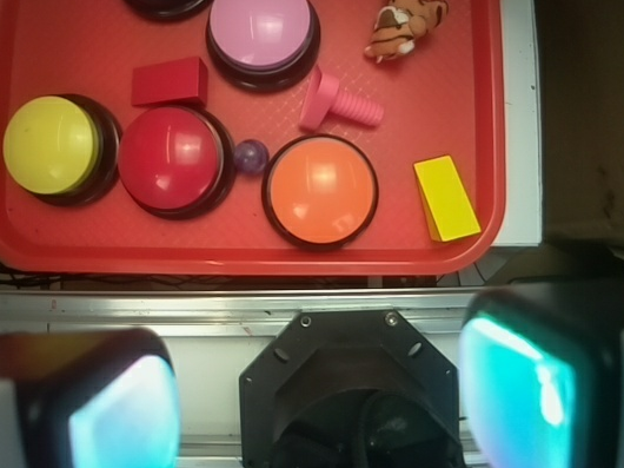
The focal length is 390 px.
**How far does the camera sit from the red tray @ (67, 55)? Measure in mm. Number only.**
311

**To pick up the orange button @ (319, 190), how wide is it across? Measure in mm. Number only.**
85

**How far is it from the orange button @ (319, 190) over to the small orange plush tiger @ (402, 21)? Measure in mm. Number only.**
135

